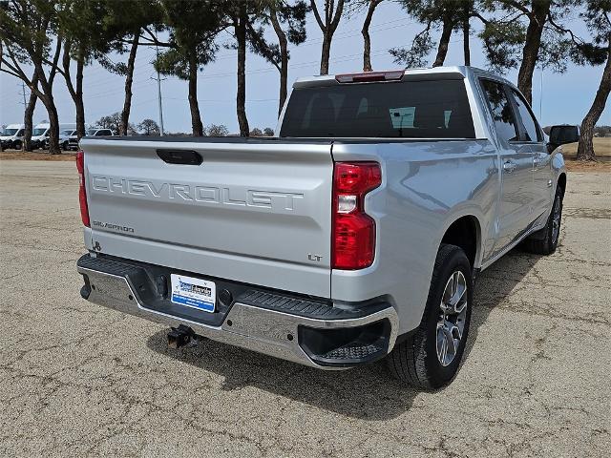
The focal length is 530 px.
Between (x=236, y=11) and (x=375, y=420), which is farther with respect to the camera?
(x=236, y=11)

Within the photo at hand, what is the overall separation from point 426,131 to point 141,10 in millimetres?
25086

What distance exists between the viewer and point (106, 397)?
306 cm

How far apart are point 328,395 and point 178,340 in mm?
926

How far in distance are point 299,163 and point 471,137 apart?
6.49 ft

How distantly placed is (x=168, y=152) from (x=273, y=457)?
162 centimetres

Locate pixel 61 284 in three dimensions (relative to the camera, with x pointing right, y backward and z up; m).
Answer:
(-2.40, -5.22, -0.55)

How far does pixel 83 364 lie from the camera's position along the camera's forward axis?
137 inches

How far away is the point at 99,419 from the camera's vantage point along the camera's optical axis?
2838 millimetres

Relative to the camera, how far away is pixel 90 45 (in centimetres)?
2712

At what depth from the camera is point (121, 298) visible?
303cm

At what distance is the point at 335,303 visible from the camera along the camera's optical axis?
7.87 feet

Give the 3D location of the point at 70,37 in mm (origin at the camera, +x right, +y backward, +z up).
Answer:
(-12241, -27562, 9957)

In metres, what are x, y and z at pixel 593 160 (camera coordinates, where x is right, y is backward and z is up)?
(11.32, -20.84, 2.69)

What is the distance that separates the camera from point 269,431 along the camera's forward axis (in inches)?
107

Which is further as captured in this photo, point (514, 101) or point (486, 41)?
point (486, 41)

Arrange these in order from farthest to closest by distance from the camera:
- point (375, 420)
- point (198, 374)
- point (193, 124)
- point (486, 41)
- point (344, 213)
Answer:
point (193, 124)
point (486, 41)
point (198, 374)
point (375, 420)
point (344, 213)

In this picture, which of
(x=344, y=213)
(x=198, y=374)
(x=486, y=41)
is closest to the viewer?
(x=344, y=213)

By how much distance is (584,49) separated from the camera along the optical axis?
23281 millimetres

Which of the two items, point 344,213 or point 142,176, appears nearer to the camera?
point 344,213

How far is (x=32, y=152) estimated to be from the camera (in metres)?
39.2

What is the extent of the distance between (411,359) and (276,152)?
4.58 feet

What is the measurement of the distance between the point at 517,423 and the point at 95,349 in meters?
2.75
